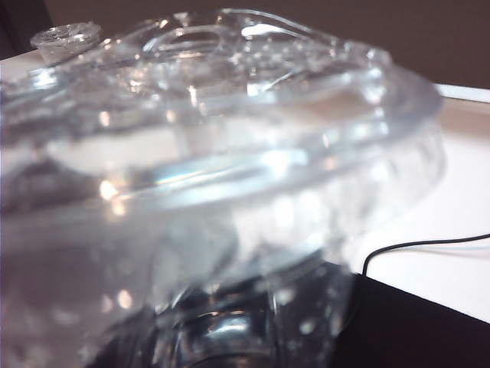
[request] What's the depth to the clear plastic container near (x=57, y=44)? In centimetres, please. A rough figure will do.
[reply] 47
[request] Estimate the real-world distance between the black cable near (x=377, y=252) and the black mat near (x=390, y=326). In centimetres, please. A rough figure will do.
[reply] 6
